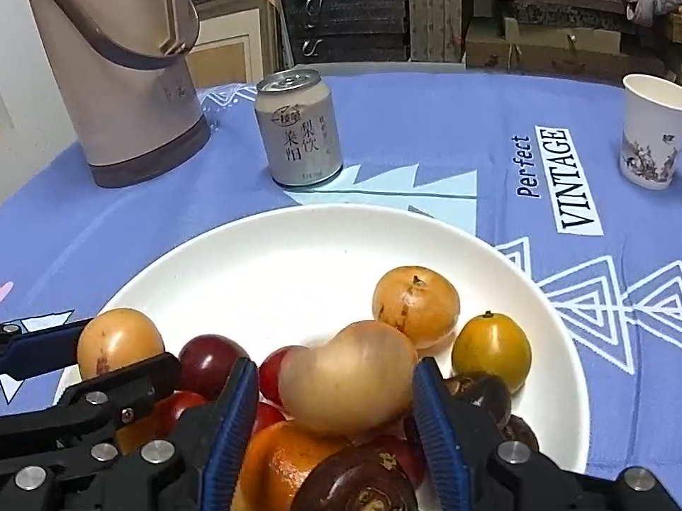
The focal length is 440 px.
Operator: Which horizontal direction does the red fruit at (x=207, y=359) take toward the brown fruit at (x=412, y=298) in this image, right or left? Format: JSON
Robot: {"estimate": "right"}
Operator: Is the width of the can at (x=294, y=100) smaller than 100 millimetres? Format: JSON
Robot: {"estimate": true}
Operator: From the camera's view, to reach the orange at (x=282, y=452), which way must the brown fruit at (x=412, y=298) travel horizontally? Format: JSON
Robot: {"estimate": "left"}
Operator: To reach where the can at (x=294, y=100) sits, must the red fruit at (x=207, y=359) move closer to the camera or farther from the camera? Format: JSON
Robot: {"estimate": "farther"}
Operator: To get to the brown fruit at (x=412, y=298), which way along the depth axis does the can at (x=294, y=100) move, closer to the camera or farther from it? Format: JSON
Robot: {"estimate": "closer"}
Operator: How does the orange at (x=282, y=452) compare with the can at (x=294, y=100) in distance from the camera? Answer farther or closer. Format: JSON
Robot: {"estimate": "closer"}
